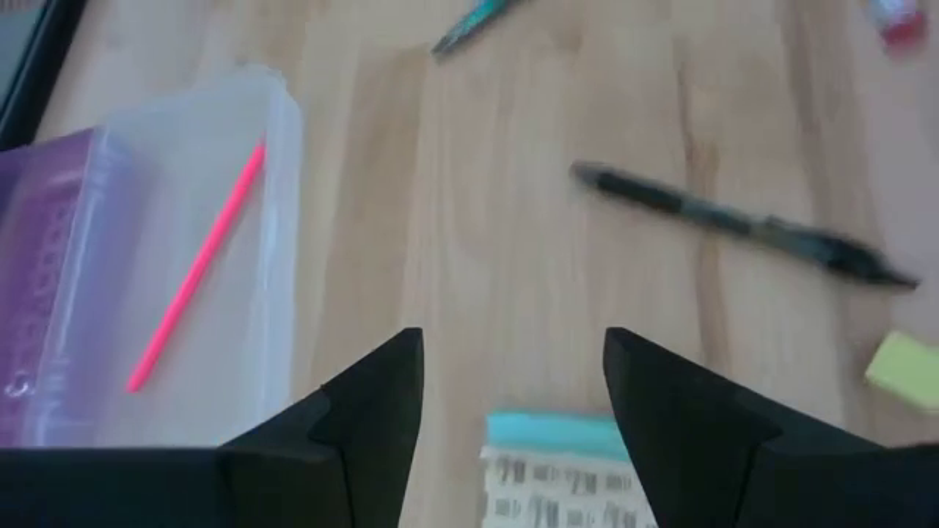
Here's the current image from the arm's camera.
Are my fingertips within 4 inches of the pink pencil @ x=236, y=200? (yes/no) No
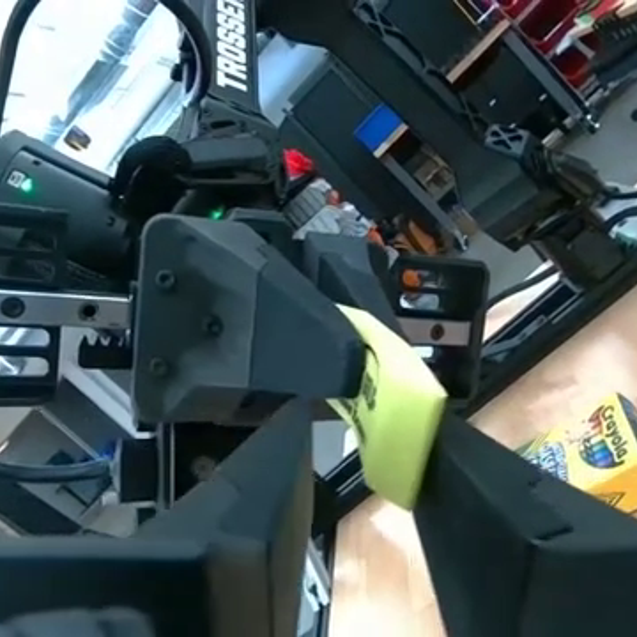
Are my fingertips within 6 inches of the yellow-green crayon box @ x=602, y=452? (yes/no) No
